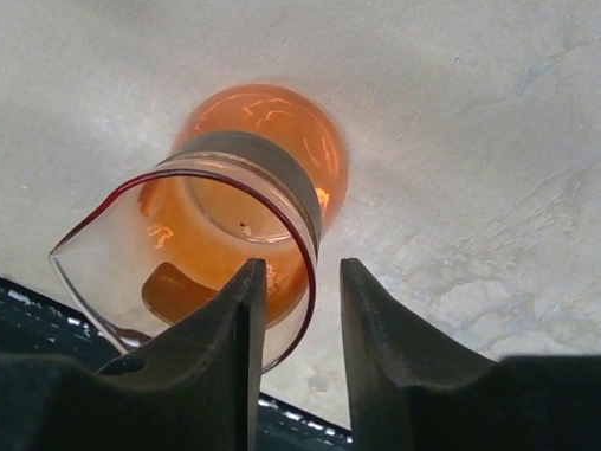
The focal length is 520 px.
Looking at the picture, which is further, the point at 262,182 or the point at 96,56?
the point at 96,56

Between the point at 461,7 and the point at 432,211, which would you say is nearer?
the point at 461,7

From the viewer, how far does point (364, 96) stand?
25.3 cm

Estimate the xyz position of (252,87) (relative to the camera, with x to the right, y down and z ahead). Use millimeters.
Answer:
(-24, -69, 256)

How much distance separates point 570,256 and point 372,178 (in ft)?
0.382

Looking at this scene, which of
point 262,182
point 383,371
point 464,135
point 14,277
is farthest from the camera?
point 14,277

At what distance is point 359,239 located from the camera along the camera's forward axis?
282mm

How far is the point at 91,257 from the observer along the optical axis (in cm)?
16.4

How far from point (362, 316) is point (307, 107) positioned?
0.572 feet

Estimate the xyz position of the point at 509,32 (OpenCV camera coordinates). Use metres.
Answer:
(0.098, -0.091, 0.237)

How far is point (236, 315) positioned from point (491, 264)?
0.704ft

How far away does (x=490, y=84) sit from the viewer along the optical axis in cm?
24.6

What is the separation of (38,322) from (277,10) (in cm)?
23.3

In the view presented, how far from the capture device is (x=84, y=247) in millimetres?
160

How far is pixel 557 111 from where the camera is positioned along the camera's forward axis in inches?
9.76

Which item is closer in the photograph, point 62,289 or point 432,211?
point 432,211

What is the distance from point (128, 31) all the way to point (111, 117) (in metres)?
0.045

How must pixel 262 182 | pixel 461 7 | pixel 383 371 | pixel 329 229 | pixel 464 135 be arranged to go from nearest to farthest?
pixel 383 371, pixel 262 182, pixel 461 7, pixel 464 135, pixel 329 229

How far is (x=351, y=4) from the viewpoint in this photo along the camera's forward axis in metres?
0.239

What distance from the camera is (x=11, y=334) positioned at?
322 millimetres

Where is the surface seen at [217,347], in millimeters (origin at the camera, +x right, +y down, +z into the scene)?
(-13, 20, 83)

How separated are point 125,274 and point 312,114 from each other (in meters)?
0.127

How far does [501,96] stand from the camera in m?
0.248
